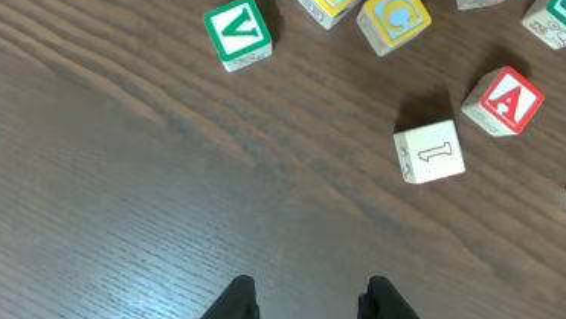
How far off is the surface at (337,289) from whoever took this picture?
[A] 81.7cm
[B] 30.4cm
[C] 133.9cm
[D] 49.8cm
B
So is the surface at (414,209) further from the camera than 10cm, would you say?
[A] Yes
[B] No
A
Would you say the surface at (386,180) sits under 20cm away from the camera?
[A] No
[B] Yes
A
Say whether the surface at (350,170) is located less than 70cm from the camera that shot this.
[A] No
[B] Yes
B
